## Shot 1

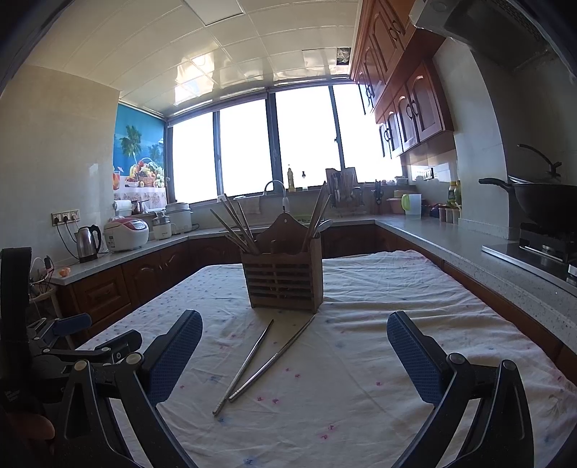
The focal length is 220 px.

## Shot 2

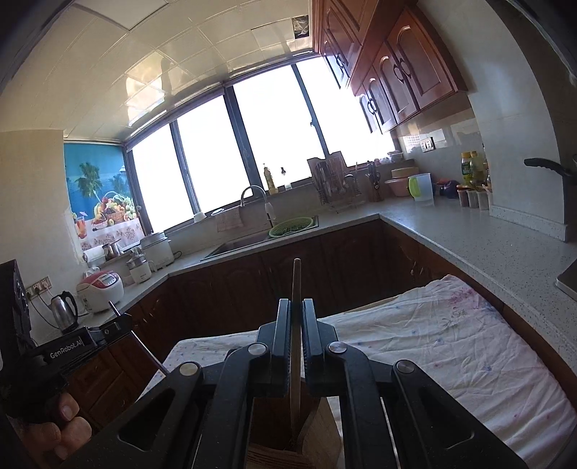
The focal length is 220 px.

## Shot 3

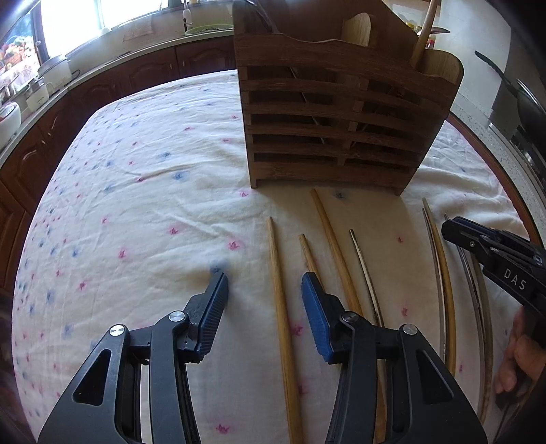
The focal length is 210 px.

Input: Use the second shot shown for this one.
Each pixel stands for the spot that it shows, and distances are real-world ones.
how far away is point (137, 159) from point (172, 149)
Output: 521 millimetres
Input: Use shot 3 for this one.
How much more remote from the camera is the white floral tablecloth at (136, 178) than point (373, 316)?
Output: 67 millimetres
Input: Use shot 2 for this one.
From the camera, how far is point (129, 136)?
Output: 1768 millimetres
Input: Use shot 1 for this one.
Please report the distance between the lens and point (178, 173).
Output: 2324 millimetres
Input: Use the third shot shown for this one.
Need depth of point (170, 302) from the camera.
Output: 116 millimetres
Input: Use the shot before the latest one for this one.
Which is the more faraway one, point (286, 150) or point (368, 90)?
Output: point (286, 150)
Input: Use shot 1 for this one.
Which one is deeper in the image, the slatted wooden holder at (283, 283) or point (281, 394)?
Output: the slatted wooden holder at (283, 283)
